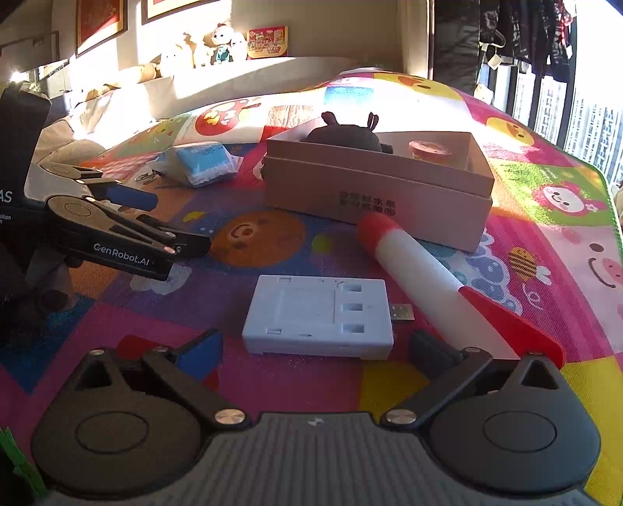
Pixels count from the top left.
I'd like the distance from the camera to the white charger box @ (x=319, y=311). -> Approx. 15.4 centimeters
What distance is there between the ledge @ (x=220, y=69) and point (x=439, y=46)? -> Approx. 121.1 centimeters
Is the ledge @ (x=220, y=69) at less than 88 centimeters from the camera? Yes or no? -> No
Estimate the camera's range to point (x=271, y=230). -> Approx. 25.1 centimeters
